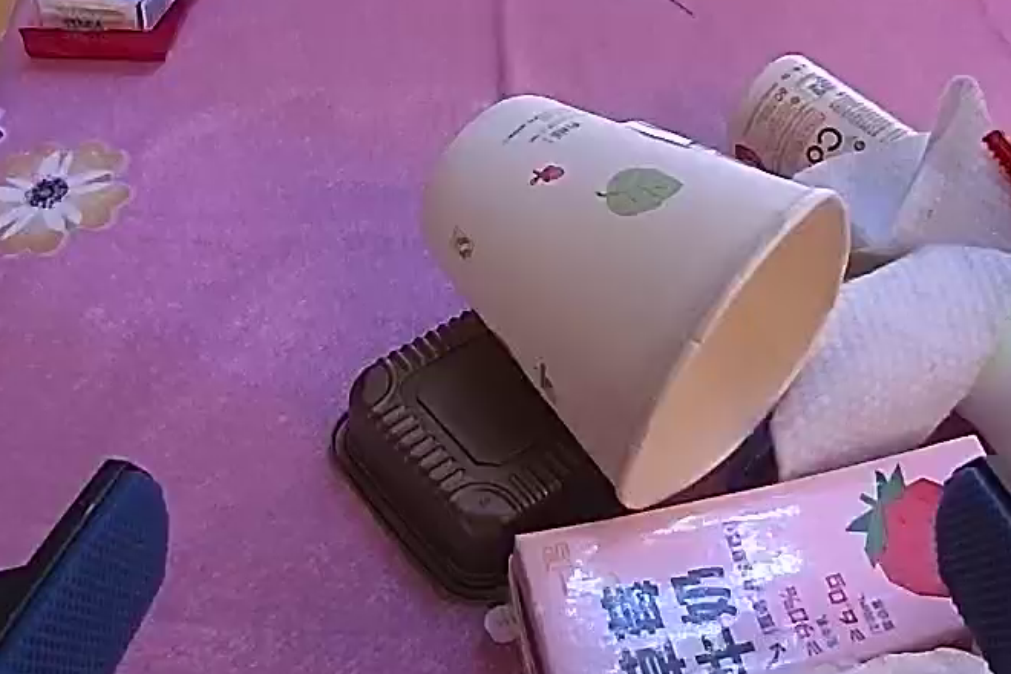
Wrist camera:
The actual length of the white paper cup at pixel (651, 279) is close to 0.094 meters.
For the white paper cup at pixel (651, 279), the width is 0.066 meters.
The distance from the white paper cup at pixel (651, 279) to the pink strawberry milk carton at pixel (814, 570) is 0.074 meters.
